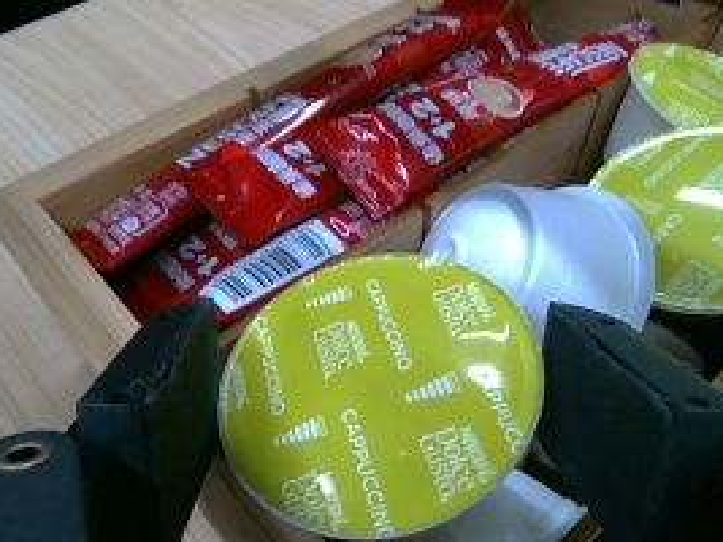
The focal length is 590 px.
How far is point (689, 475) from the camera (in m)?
0.065
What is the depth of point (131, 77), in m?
0.319
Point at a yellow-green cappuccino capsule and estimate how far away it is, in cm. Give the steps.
Pixel: (383, 388)
Opposite edges: (251, 489), (513, 302)
Size in pixels = √((513 − 251)² + (489 − 302)²) = 322 px
Physical size ≈ 4.4 cm
Distance = focal length × physical size ÷ size in pixels = 590 × 4.4 ÷ 322 = 8.1 cm
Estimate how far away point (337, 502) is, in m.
0.073
